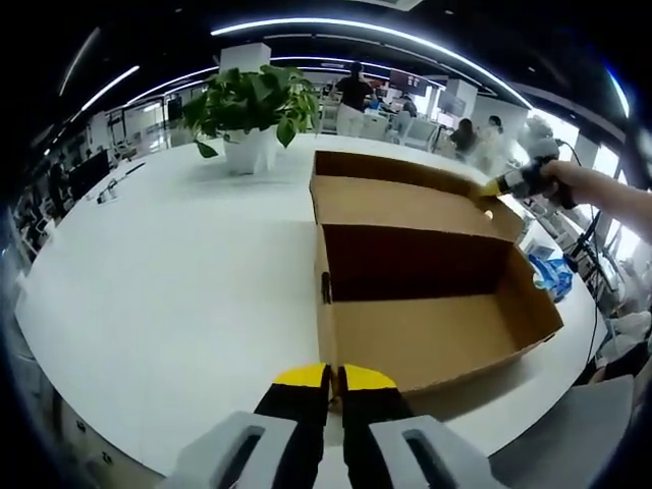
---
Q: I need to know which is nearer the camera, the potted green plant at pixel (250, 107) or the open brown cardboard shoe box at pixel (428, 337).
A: The open brown cardboard shoe box.
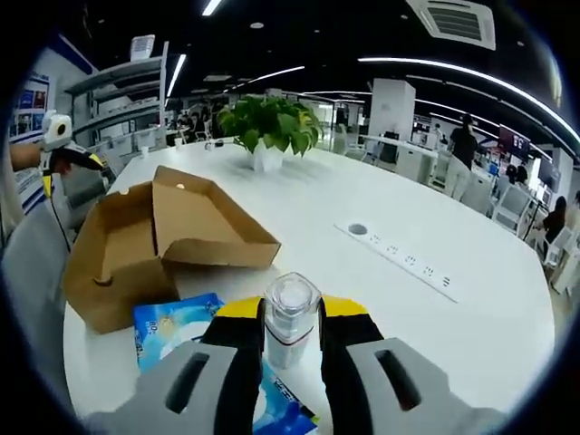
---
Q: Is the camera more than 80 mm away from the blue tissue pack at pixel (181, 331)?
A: Yep.
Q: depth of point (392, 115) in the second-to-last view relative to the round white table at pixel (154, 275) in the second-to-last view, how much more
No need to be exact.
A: 2139 mm.
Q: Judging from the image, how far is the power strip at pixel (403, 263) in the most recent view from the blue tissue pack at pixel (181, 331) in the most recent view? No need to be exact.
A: 341 mm.
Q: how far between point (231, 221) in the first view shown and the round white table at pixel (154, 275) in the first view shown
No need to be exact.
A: 166 mm.
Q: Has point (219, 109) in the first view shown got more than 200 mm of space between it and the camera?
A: Yep.
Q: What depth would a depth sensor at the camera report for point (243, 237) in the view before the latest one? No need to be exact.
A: 317 mm.
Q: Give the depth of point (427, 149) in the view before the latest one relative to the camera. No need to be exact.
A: 2327 mm.
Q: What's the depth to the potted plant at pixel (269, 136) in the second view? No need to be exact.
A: 563 mm.
